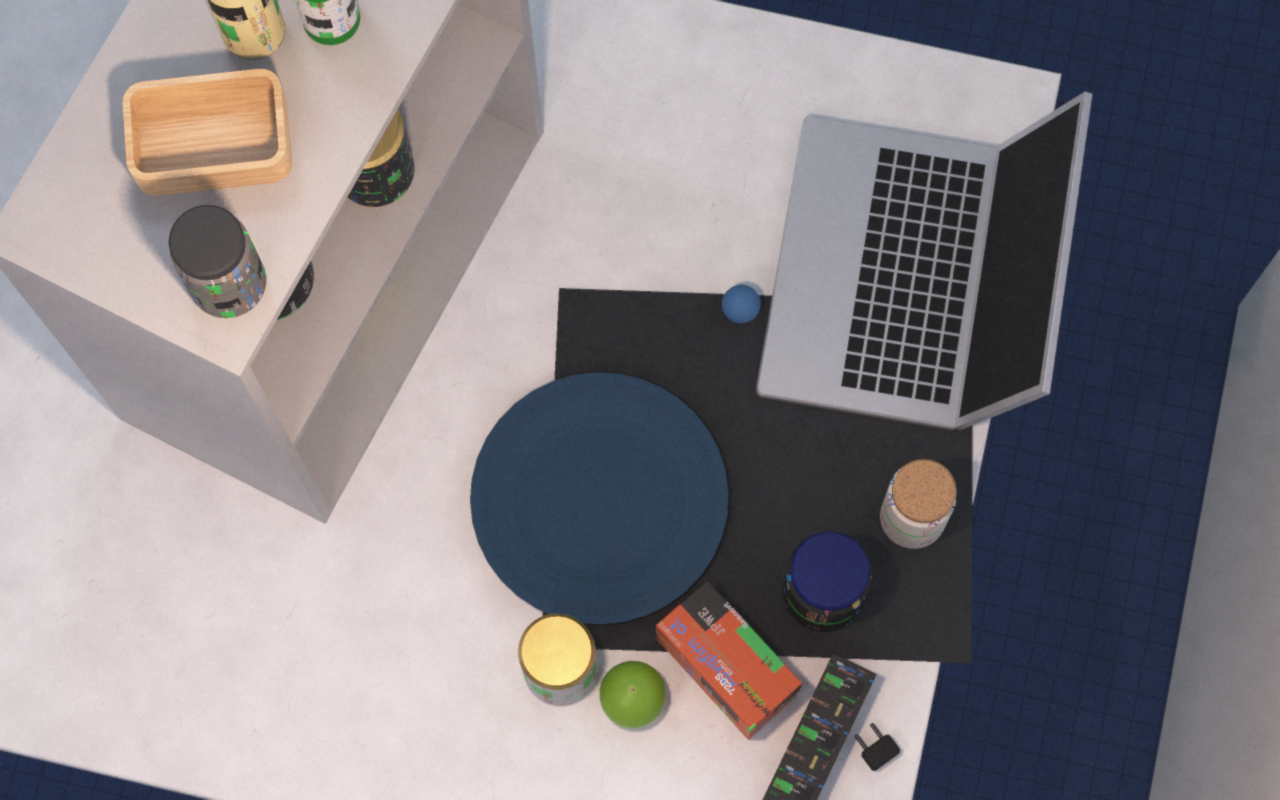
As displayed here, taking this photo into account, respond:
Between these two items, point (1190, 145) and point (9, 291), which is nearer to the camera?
point (9, 291)

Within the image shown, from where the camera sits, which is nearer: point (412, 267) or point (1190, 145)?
point (412, 267)

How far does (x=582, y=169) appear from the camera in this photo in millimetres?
2681

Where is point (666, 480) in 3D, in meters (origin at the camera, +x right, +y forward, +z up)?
(0.027, 2.585, -0.082)

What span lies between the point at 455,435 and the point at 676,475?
230mm

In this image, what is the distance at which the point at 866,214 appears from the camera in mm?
2650

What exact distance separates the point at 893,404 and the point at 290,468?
630 millimetres

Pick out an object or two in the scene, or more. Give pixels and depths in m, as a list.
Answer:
- ball (741, 303): 2.597 m
- tray (207, 132): 2.107 m

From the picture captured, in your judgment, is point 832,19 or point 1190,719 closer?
point 1190,719

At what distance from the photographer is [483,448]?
2579 mm

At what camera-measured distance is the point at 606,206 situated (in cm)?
267.0

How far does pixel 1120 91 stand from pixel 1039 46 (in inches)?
4.81

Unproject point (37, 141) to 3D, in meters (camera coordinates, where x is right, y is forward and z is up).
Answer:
(-0.636, 2.694, 0.273)

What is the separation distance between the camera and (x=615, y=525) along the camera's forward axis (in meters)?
2.573

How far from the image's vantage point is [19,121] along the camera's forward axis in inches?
106.29

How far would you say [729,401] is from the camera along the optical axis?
2.610 metres

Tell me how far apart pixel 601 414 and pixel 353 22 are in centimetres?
61.8

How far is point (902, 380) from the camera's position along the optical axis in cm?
260.2
